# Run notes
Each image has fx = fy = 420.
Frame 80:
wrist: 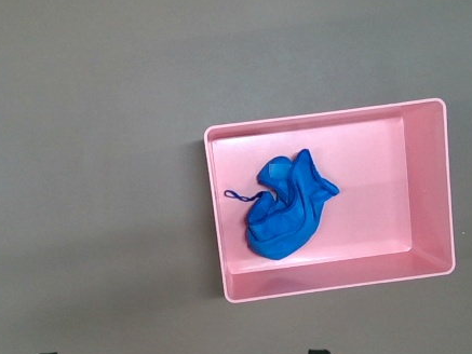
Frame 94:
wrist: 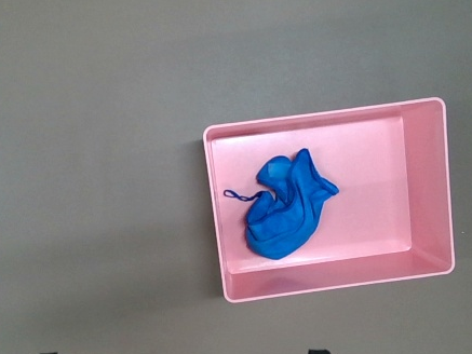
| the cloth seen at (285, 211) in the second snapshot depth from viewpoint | 63 centimetres |
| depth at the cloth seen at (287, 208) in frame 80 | 64 centimetres |
